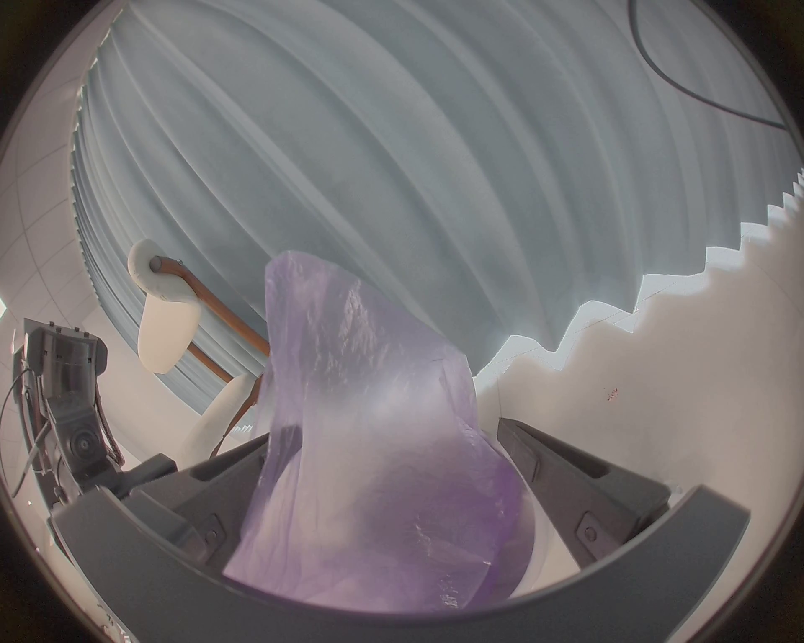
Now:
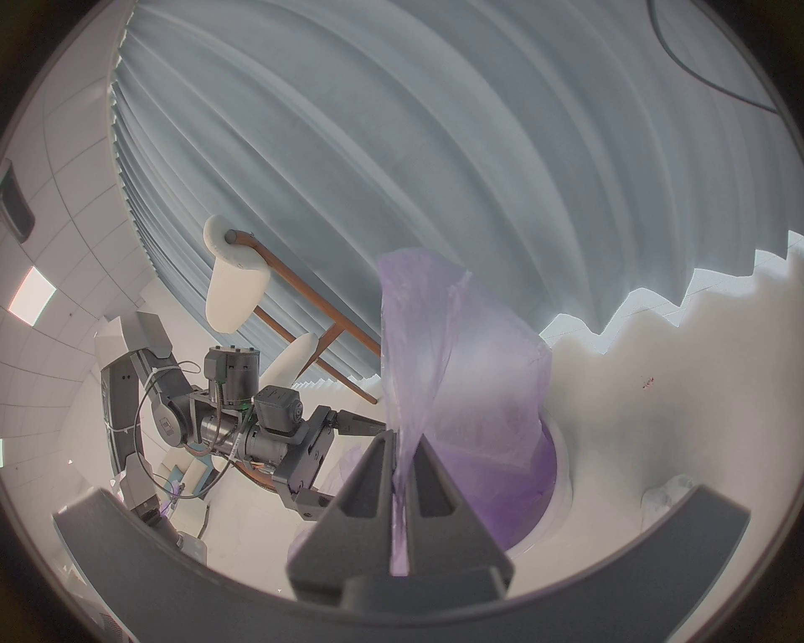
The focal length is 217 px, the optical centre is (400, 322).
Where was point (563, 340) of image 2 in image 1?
[517, 362]
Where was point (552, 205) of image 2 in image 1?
[497, 225]
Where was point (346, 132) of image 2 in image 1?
[283, 151]
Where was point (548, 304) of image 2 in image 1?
[498, 327]
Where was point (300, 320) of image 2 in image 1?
[241, 360]
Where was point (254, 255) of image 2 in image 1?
[182, 286]
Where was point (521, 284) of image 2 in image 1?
[470, 309]
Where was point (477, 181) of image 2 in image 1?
[419, 204]
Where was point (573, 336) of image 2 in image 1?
[528, 357]
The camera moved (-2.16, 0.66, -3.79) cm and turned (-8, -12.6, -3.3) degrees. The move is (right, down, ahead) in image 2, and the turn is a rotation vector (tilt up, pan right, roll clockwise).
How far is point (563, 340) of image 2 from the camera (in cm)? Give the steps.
Same point in image 1: (517, 362)
Lens distortion: too large to triangulate
Estimated depth ~ 47.3 cm
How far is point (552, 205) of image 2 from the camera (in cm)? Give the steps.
Same point in image 1: (497, 225)
Lens distortion: too large to triangulate
Estimated depth ~ 29.6 cm
